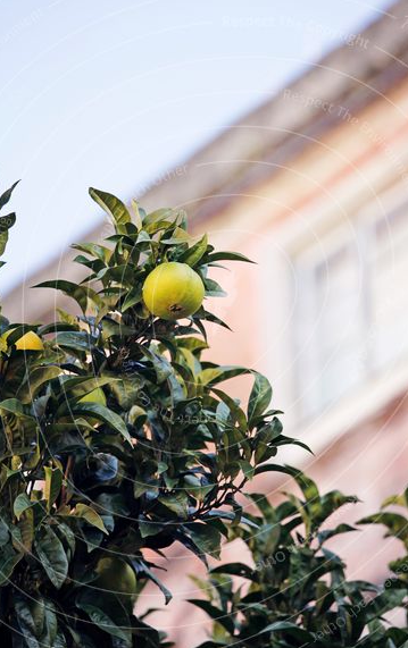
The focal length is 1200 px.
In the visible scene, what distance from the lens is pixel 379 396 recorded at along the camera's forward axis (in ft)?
19.7

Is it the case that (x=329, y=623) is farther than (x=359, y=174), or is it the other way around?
(x=359, y=174)

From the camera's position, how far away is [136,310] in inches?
99.9

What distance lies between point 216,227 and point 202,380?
4.52m

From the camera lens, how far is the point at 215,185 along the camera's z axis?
22.4 ft

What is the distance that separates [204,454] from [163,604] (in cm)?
414

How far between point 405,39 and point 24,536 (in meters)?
4.56

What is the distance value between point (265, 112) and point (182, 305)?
4371 mm

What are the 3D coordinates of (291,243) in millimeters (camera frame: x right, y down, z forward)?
(476, -439, 6497)

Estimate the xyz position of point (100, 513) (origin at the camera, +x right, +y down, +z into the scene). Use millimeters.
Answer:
(-213, 390, 2460)

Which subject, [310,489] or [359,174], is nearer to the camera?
[310,489]

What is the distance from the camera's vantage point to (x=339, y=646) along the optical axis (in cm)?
284

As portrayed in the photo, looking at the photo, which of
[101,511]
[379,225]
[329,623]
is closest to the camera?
[101,511]

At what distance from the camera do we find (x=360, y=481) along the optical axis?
6098 mm

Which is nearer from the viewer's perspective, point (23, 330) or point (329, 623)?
point (23, 330)

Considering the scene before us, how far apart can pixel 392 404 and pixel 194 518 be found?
355 centimetres

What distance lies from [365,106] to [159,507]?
4.25 metres

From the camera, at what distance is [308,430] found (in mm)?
6424

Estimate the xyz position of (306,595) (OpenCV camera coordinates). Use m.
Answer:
(0.27, 0.71, 3.10)

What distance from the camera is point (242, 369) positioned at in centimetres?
261

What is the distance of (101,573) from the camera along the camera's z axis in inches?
97.3

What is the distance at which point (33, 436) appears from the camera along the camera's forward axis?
2399 mm

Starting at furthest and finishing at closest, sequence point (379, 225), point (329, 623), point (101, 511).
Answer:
1. point (379, 225)
2. point (329, 623)
3. point (101, 511)
